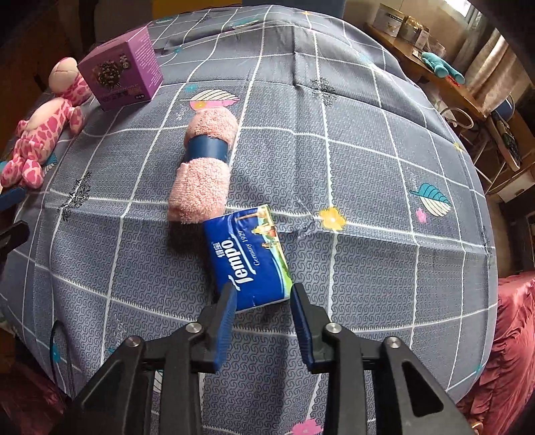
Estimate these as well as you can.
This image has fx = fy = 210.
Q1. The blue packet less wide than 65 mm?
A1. Yes

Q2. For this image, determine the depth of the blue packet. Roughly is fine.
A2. Roughly 147 mm.

